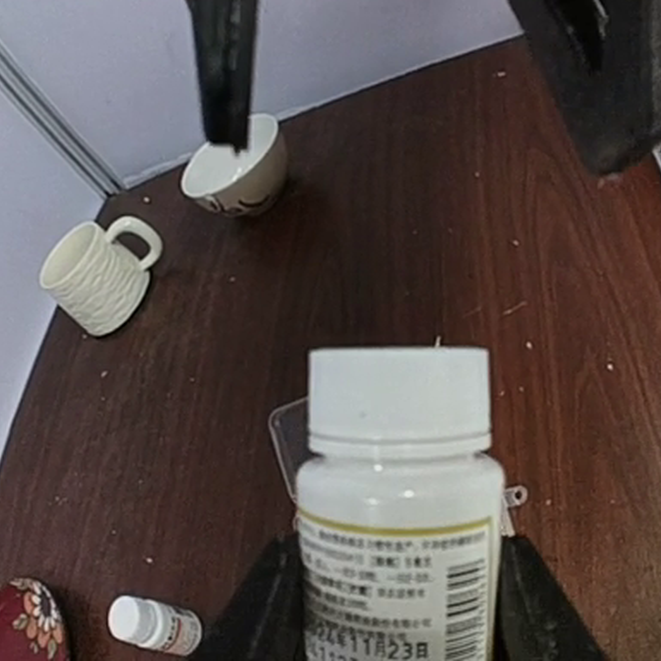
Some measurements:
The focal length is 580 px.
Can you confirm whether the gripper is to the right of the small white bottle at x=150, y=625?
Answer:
yes
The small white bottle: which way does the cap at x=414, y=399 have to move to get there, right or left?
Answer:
left
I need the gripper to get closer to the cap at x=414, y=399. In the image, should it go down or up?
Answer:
up
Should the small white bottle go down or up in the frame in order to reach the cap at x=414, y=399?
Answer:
up
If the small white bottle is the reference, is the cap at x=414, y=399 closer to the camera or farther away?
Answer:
closer
